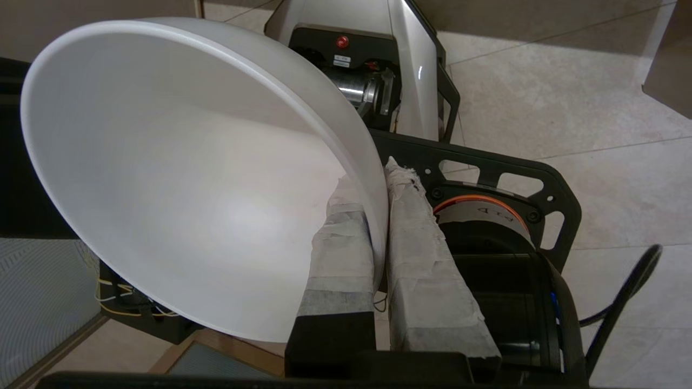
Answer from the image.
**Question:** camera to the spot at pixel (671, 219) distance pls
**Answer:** 100.1 centimeters

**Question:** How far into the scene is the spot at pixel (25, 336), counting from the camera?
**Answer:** 108.3 centimeters

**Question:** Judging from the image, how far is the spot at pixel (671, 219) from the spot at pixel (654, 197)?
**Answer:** 8.9 centimeters

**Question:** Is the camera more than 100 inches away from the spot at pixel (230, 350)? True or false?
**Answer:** False

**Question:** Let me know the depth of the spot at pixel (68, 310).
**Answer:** 119.0 centimeters

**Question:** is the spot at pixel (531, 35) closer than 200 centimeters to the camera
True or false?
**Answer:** True

